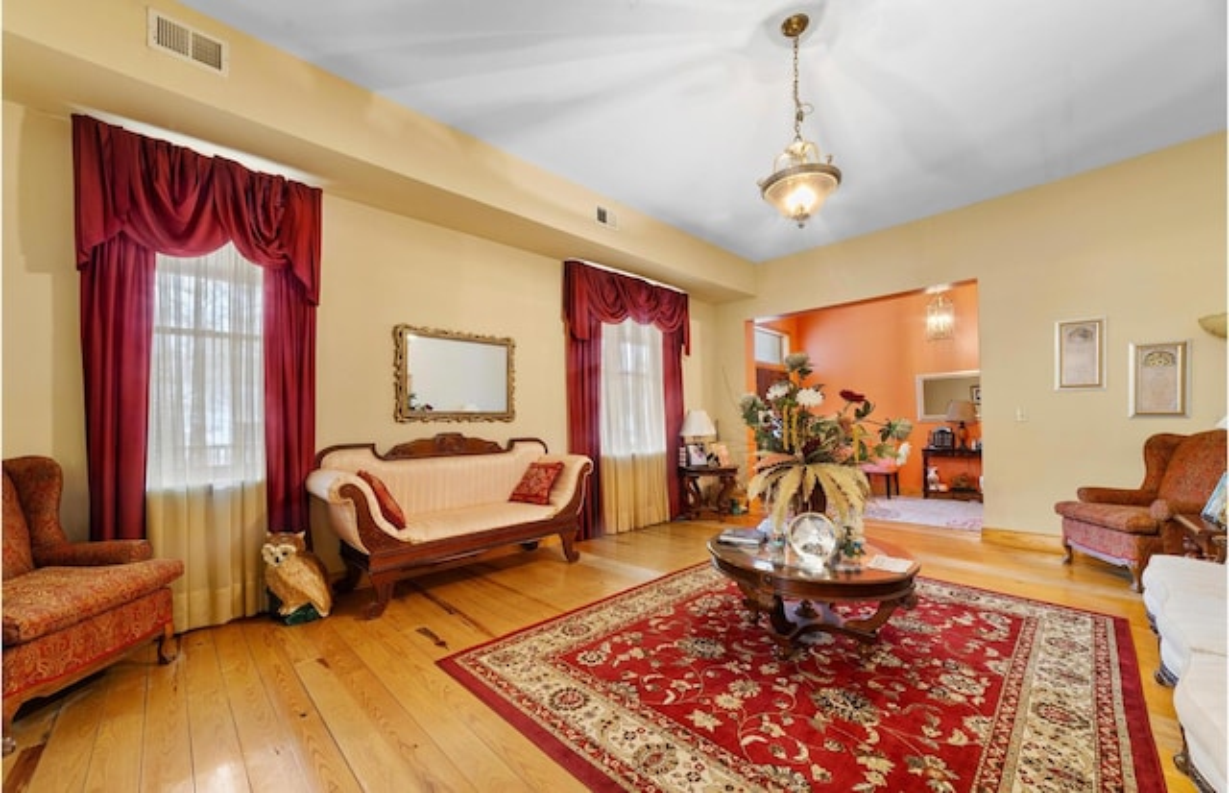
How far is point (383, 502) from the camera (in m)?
2.95
